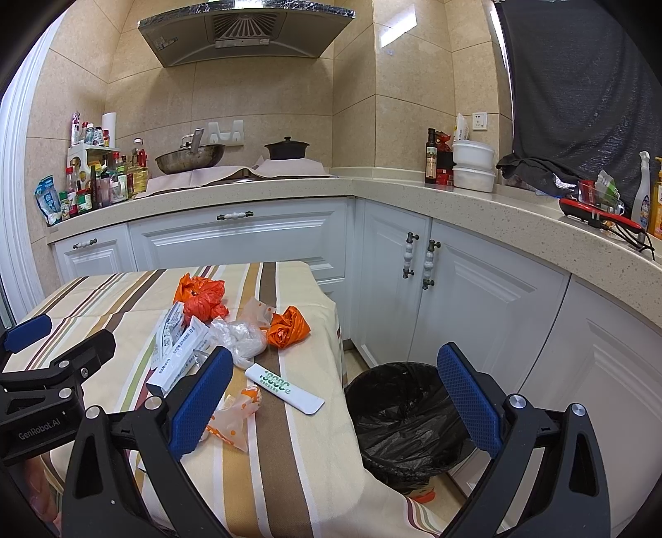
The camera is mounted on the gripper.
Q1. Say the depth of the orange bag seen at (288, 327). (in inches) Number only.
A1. 11.4

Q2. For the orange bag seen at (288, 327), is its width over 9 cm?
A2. no

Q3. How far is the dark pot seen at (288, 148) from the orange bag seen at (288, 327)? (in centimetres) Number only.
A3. 90.5

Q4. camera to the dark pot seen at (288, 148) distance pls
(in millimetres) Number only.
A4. 952

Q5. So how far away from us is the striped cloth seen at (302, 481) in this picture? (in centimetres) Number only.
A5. 14.6

